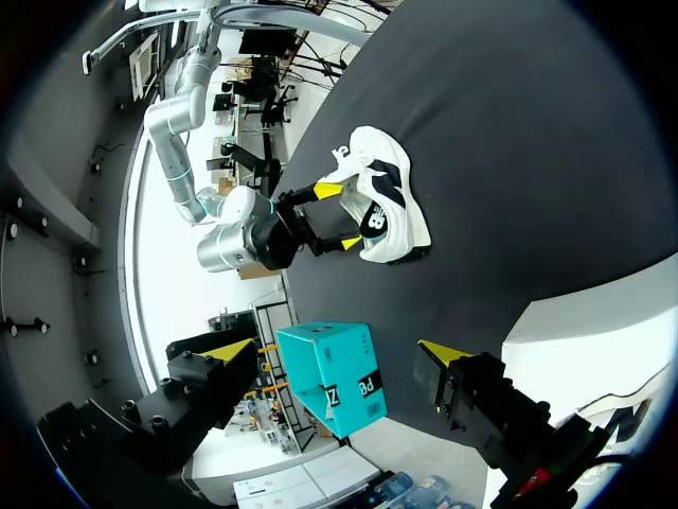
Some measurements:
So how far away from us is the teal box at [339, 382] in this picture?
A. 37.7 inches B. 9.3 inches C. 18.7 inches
C

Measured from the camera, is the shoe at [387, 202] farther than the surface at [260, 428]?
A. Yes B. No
B

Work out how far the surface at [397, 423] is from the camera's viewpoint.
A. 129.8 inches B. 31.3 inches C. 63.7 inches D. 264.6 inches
C

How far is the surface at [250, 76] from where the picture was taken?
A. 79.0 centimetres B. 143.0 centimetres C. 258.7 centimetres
C

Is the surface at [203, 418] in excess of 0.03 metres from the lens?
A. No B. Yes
B

